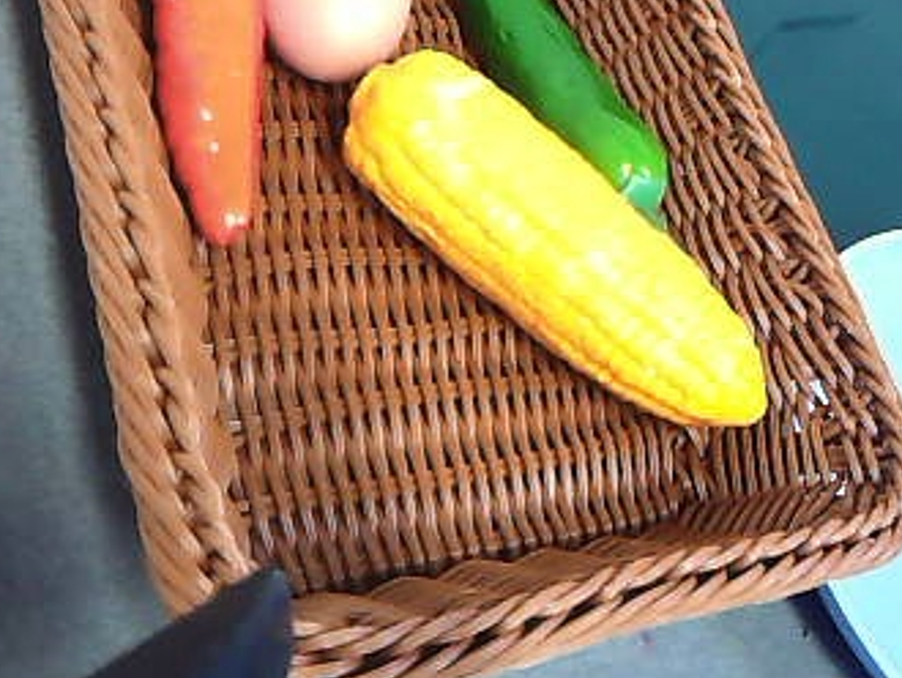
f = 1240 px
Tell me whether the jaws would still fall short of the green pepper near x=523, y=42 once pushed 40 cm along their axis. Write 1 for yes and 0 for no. 0
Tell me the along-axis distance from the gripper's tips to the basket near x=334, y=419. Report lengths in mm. 179 mm
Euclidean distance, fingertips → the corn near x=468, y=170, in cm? 21 cm
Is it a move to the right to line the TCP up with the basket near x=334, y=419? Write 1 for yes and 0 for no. 0
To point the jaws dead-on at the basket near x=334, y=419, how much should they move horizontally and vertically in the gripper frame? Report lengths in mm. 77 mm to the left, 68 mm down
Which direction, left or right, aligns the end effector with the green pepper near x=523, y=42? Left
